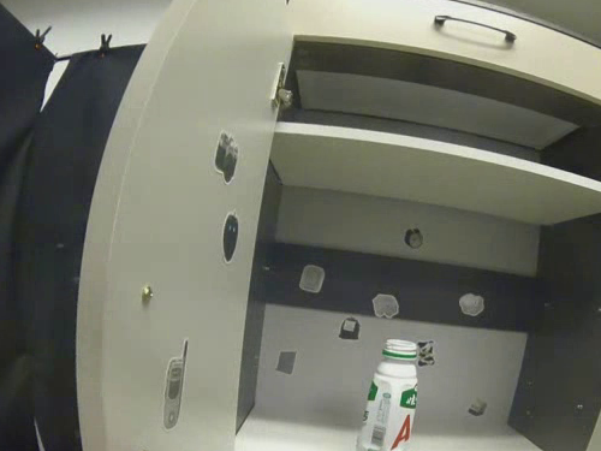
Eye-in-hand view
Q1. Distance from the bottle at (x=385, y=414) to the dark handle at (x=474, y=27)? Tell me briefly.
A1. About 22.3 inches, straight-line.

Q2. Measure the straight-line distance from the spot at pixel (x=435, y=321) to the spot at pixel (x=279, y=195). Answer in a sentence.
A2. My estimate is 14.3 inches.

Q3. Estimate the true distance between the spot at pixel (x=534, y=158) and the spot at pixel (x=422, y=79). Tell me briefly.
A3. About 13.0 inches apart.

